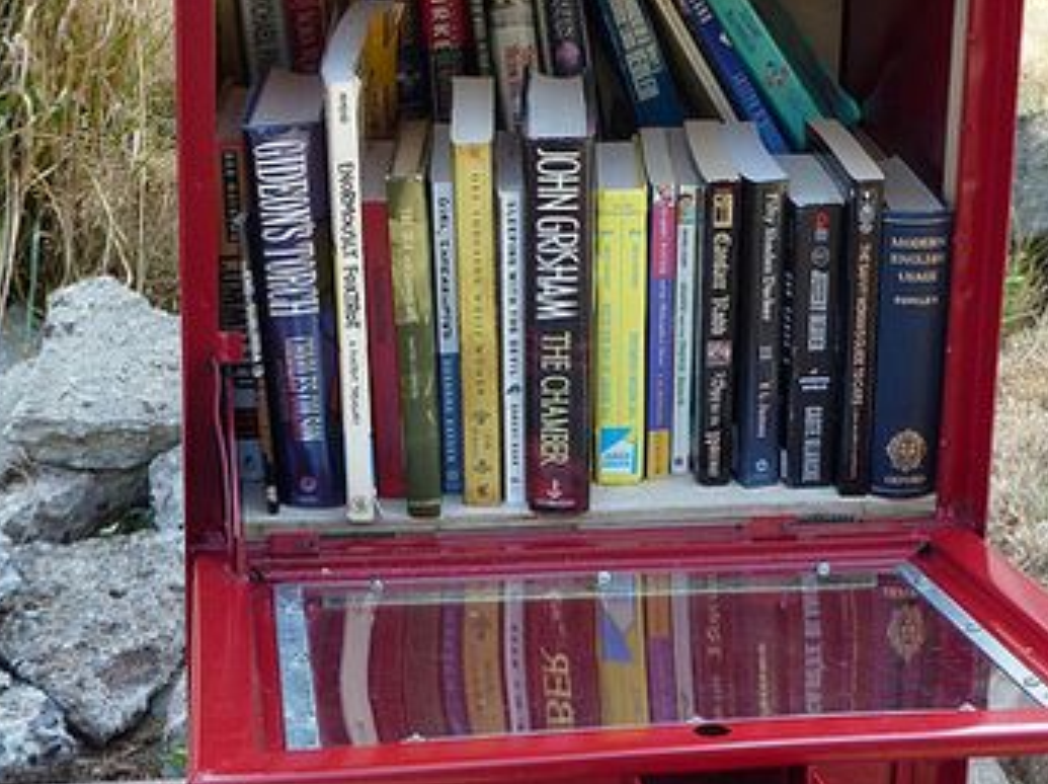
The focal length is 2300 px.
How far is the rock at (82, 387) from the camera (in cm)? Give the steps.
Edges: (95, 278), (95, 471)
Physical span ~ 27.5 cm
Span in the image = 471 - 278 = 193 px
Distance from the camera = focal length * physical span / span in the image = 2300 * 27.5 / 193 = 327.7 cm
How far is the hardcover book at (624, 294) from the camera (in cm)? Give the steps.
Edges: (620, 142), (620, 487)
Physical span ~ 31.3 cm
Span in the image = 487 - 142 = 345 px
Distance from the camera = focal length * physical span / span in the image = 2300 * 31.3 / 345 = 208.7 cm
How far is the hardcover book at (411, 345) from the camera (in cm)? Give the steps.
Edges: (406, 123), (421, 518)
Physical span ~ 35.1 cm
Span in the image = sqrt((421 - 406)**2 + (518 - 123)**2) = 395 px
Distance from the camera = focal length * physical span / span in the image = 2300 * 35.1 / 395 = 204.4 cm
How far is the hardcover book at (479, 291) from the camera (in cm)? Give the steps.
Edges: (471, 75), (482, 506)
Physical span ~ 38.5 cm
Span in the image = sqrt((482 - 471)**2 + (506 - 75)**2) = 431 px
Distance from the camera = focal length * physical span / span in the image = 2300 * 38.5 / 431 = 205.5 cm
